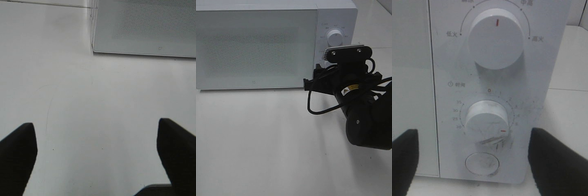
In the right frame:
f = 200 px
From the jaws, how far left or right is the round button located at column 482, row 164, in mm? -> right 10 millimeters
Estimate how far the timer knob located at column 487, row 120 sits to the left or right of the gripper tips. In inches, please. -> right 0.5 inches
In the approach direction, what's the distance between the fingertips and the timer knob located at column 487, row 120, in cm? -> 4.5 centimeters
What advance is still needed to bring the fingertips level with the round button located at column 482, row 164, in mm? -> 74 millimeters
